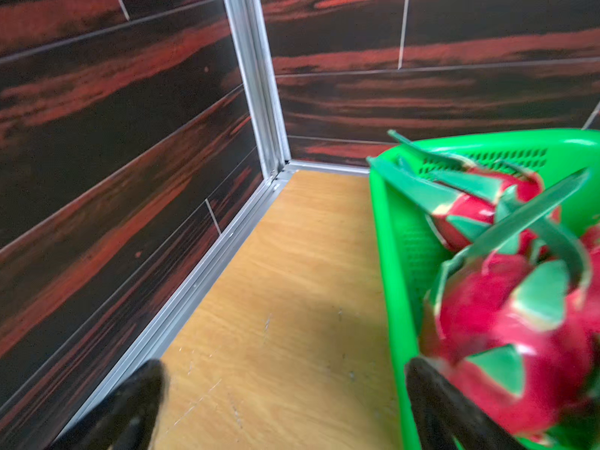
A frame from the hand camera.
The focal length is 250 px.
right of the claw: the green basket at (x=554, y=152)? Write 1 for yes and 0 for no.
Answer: 1
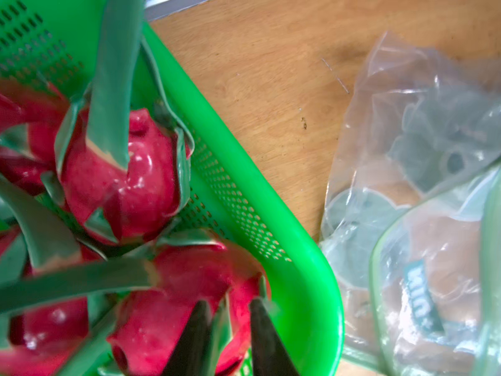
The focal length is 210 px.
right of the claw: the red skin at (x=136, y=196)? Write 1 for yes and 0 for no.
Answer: 0
